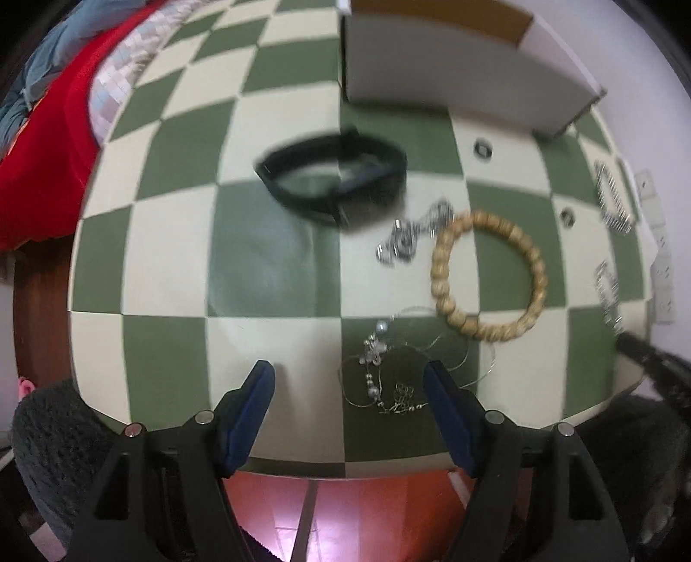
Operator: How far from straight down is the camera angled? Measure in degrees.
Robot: 7
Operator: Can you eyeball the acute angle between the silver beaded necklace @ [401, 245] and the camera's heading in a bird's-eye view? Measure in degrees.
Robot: 47
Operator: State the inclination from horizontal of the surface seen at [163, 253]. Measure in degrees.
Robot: 0
